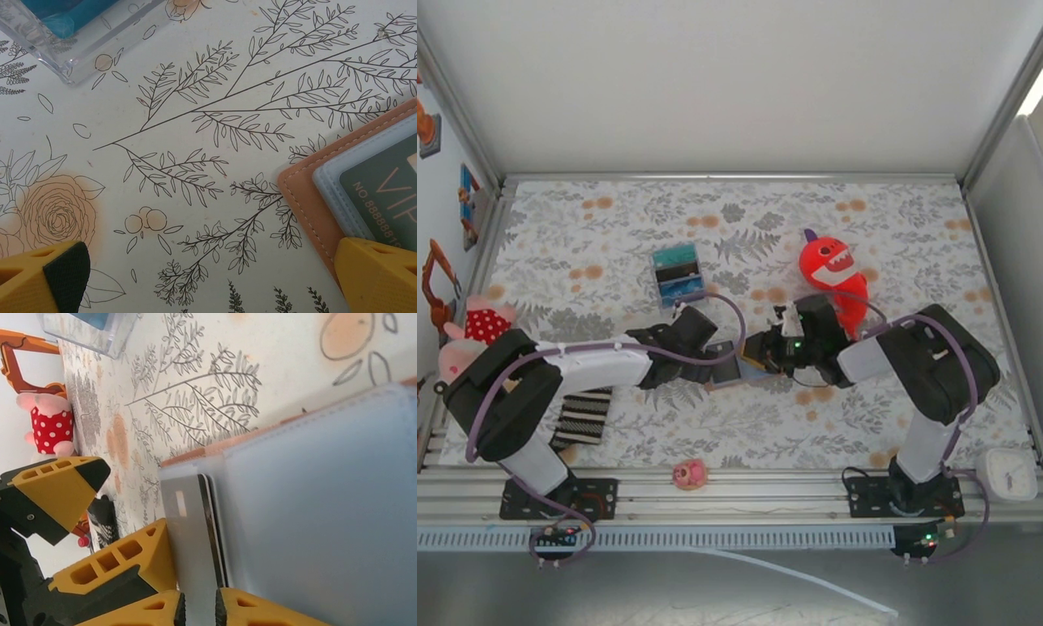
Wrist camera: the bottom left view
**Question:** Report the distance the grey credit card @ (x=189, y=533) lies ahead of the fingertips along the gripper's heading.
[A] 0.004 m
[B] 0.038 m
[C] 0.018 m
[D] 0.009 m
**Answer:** [B]

